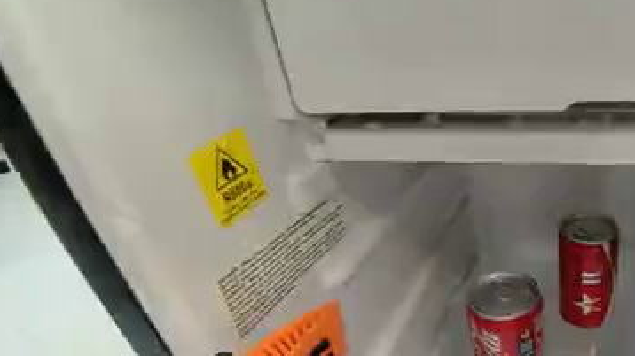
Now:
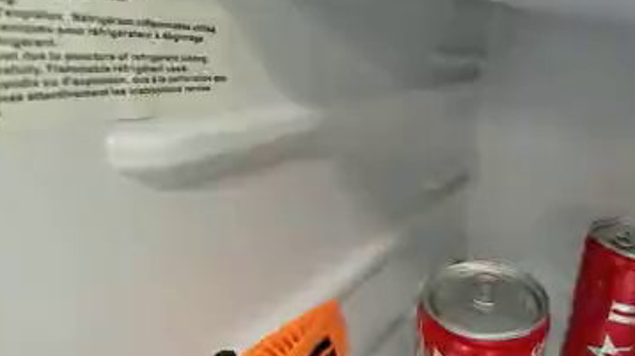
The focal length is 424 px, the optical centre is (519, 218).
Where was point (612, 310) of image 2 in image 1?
[584, 278]
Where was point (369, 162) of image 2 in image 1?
[412, 225]
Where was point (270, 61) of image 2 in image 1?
[361, 204]
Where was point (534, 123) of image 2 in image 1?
hidden
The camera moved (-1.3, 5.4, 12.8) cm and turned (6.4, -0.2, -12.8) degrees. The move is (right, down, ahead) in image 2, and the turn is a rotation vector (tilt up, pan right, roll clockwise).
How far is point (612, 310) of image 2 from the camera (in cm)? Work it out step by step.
Match in image 1: (584, 278)
Lens distortion: small
Corrected for the turn = (584, 278) rotated by (-6.4, 0.2, 12.8) degrees = (566, 340)
Disparity in x = 566 - 612 = -46 px
Pixels from centre = 566 - 519 = 47 px
Depth = (focal length * move right - pixels from centre * move ahead) / disparity = (424 * (-1.3) - 47 * 12.8) / (-46) = (-551.2 - 601.6) / (-46) = -1152.8 / (-46) = 25.1 cm
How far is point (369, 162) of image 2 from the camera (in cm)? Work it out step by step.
Match in image 1: (412, 225)
Lens distortion: small
Corrected for the turn = (412, 225) rotated by (-6.4, 0.2, 12.8) degrees = (409, 248)
Disparity in y = 248 - 162 = 86 px
Pixels from centre = 248 - 218 = 30 px
Depth = (focal length * move down - pixels from centre * move ahead) / disparity = (424 * 5.4 - 30 * 12.8) / 86 = (2289.6 - 384) / 86 = 1905.6 / 86 = 22.2 cm
